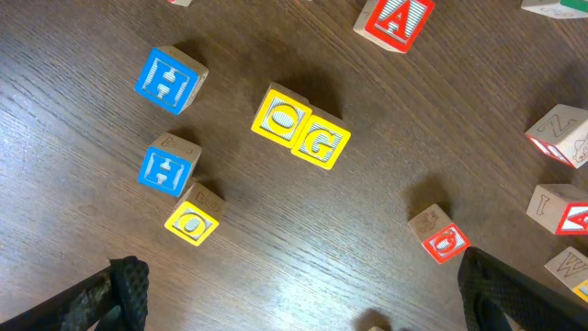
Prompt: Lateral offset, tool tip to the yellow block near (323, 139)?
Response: Relative to the jaws, the side-to-side position of the yellow block near (323, 139) is 2.0 centimeters right.

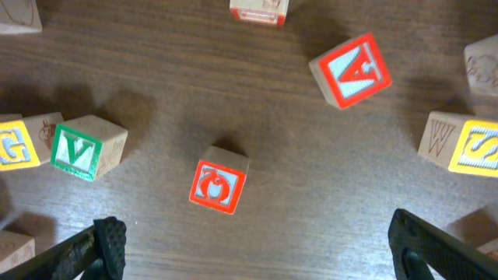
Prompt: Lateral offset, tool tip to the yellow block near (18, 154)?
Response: Relative to the jaws, the side-to-side position of the yellow block near (18, 154) is 15.0 centimeters left.

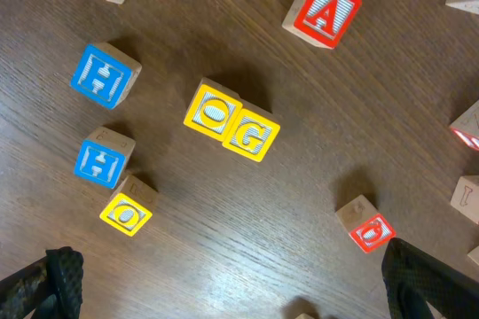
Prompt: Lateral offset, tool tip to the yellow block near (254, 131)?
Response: Relative to the jaws, the side-to-side position of the yellow block near (254, 131) is 2.2 centimeters right.

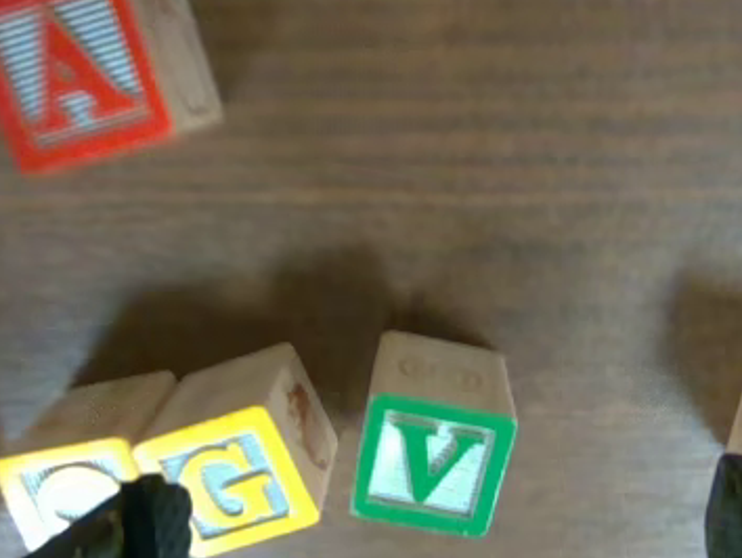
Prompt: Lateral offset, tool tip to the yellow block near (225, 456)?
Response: Relative to the jaws, the side-to-side position of the yellow block near (225, 456) is 4.1 centimeters left.

